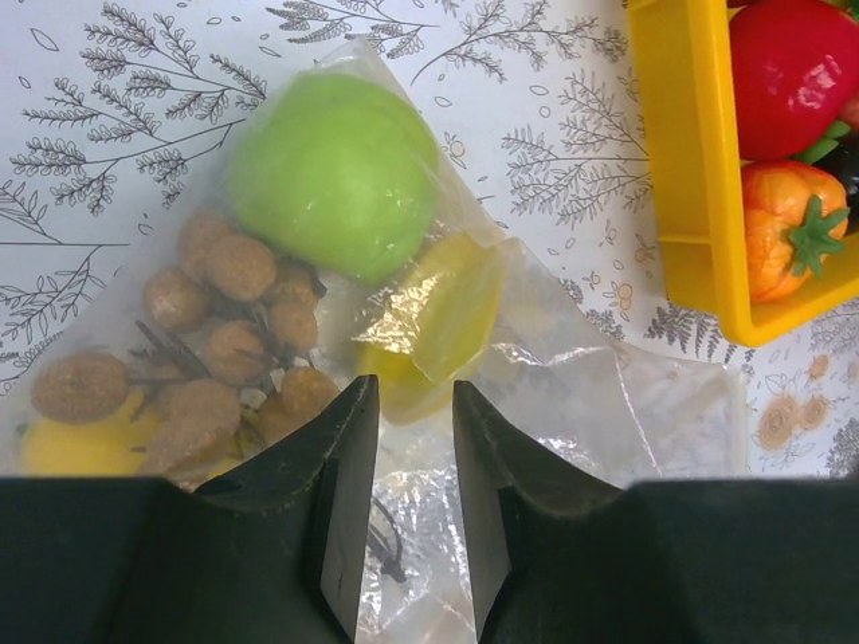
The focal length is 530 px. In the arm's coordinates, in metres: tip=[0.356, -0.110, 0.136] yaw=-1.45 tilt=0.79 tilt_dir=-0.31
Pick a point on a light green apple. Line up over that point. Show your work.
Light green apple: pixel (337, 173)
Going straight down, the gripper lands at: (322, 324)
Gap right in the picture ≈ -0.010 m, after correcting for the viewing angle (in raw pixels, the point is right of the landing spot)
Gap up in the picture ≈ 0.063 m
Picture right, in the arm's axes = (cos(yaw), sin(yaw)) = (cos(-1.45), sin(-1.45)) = (0.121, -0.993)
Picture up, in the arm's axes = (-sin(yaw), cos(yaw)) = (0.993, 0.121)
Move = gap right × picture right + gap up × picture up = -0.010 × (0.121, -0.993) + 0.063 × (0.993, 0.121) = (0.061, 0.018) m
Target = tip + move = (0.356, -0.110) + (0.061, 0.018) = (0.417, -0.092) m
Length of the move = √(0.061² + 0.018²) = 0.064 m
Lined up to begin with (within 0.02 m)? 0.064 ≥ 0.02, so no
